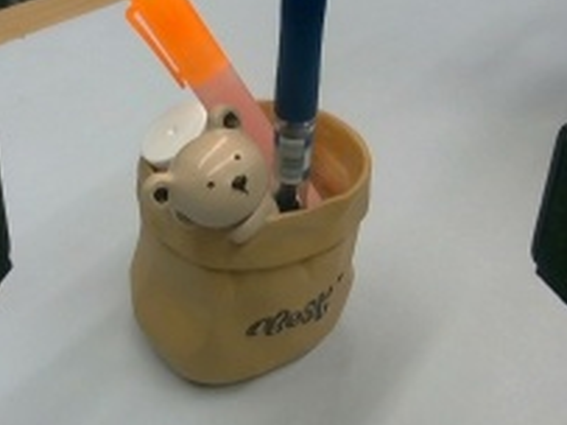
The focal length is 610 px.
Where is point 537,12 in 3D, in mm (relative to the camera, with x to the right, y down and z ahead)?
(211, -168, 519)

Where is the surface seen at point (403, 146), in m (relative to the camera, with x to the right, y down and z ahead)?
(0.068, -0.038, 0.354)

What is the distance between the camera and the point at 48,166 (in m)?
0.31

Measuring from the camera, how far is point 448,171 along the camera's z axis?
0.34 meters

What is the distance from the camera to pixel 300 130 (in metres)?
0.17

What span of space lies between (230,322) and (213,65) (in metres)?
0.08

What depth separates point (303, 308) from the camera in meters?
0.21

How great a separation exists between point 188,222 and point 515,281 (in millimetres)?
169

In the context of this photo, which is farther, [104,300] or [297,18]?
[104,300]

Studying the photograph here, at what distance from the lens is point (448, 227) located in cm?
30.4

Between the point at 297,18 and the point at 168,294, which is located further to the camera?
the point at 168,294

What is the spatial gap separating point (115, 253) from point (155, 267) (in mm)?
75

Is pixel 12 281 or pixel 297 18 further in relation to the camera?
pixel 12 281

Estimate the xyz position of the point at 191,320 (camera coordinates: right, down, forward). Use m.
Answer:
(-0.031, 0.036, 0.202)

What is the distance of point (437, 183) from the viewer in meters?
0.33

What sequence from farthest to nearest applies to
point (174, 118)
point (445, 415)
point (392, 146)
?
point (392, 146) → point (445, 415) → point (174, 118)

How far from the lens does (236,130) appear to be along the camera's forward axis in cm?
16.8

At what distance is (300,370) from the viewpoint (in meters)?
0.23

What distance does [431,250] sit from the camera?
0.953ft

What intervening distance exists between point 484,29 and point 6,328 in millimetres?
411

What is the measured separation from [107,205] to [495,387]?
18.8 centimetres

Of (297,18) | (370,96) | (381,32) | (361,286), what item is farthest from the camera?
(381,32)

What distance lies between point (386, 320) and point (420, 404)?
38 millimetres
